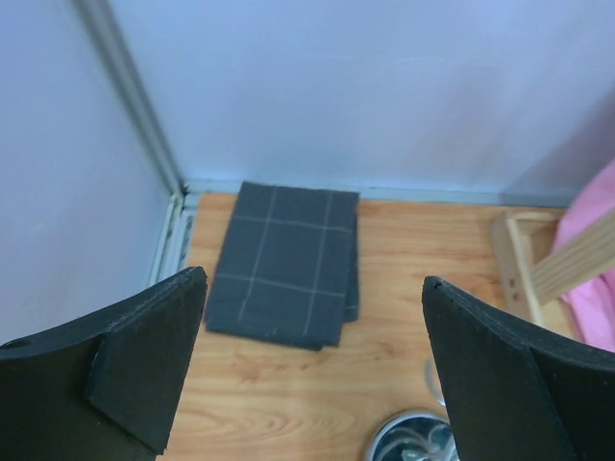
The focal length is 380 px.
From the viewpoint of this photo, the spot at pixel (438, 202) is 0.630 m away.
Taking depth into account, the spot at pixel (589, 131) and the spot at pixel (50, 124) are 0.661 m apart.
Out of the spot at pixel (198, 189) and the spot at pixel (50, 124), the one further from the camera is the spot at pixel (198, 189).
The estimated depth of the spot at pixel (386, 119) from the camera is 0.515 m.
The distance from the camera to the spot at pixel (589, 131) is 0.525 m.
